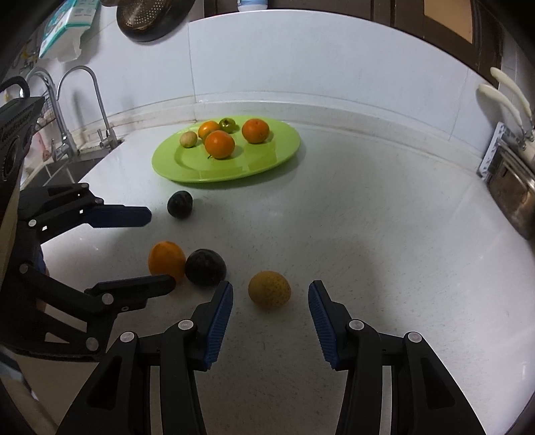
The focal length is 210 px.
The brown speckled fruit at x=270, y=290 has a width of one inch.
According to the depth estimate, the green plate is ten inches from the camera.
